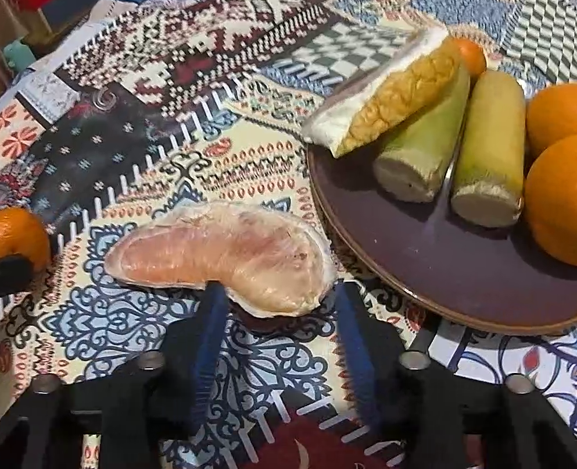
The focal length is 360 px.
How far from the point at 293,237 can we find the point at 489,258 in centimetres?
9.3

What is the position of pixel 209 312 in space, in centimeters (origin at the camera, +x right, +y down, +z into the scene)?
(-2.2, 2.2, 9.7)

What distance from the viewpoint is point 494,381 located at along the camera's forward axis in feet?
0.40

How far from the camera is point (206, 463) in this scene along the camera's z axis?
112 mm

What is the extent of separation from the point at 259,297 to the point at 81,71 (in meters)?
0.31

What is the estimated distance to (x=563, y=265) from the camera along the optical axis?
5.32 inches

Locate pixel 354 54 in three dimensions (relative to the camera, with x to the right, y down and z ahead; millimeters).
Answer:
(47, -125, 227)

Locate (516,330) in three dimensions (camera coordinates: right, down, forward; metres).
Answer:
(0.087, 0.038, 0.113)

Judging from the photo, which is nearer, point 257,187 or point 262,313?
point 262,313

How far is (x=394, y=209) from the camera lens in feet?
0.55

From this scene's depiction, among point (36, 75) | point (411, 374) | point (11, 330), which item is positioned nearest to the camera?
point (411, 374)

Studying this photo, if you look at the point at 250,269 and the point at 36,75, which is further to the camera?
the point at 36,75

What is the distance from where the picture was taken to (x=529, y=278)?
13.8 centimetres

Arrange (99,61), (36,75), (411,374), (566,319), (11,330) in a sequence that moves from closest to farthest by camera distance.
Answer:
1. (411,374)
2. (566,319)
3. (11,330)
4. (99,61)
5. (36,75)

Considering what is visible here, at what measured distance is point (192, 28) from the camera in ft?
0.83

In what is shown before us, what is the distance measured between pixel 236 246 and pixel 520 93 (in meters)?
0.18

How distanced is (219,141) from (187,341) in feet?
0.47

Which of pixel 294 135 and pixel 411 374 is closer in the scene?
pixel 411 374

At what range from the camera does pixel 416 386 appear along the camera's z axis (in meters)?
0.07

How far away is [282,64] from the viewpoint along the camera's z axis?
22.6cm

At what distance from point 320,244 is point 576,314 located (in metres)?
0.12

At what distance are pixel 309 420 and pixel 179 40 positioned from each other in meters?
0.27

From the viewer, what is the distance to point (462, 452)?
5.2cm
